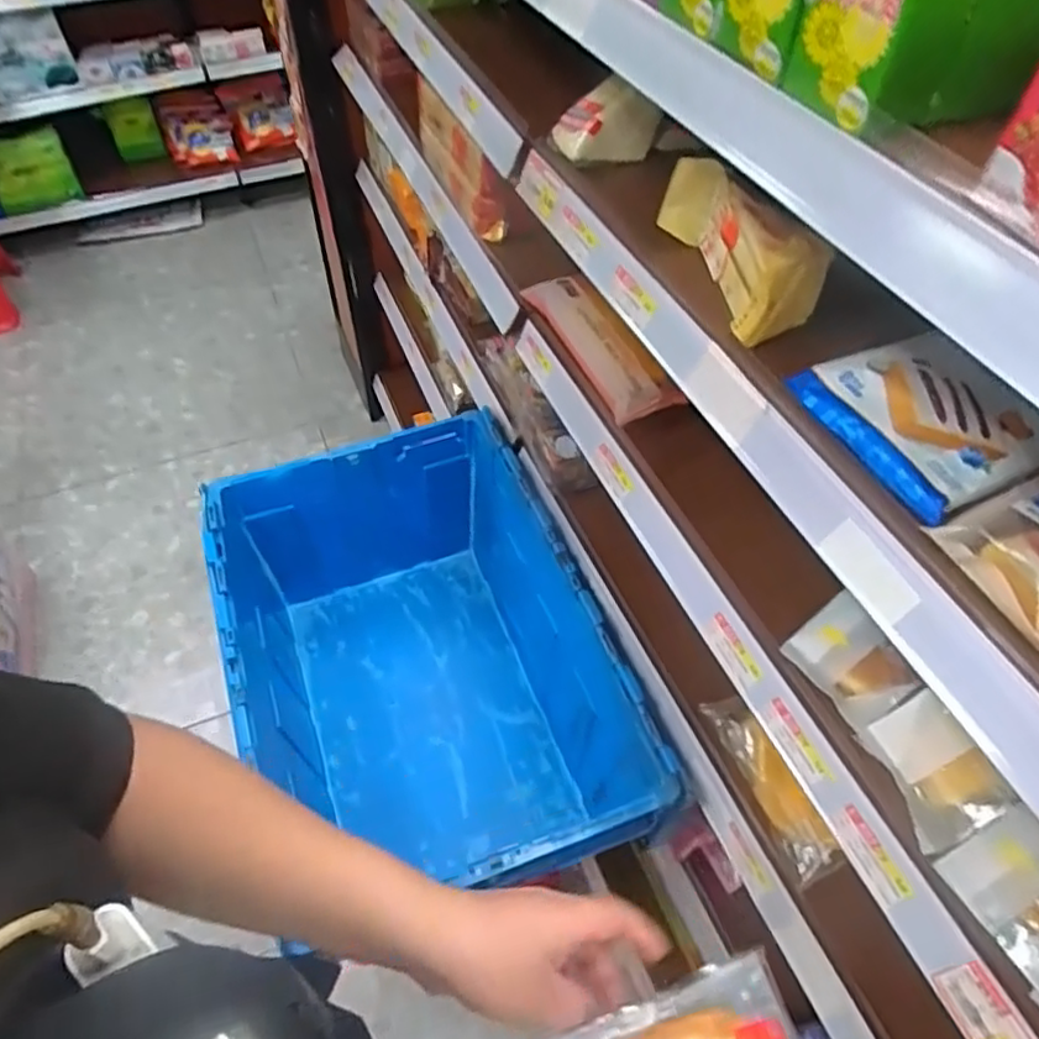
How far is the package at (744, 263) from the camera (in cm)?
55.8
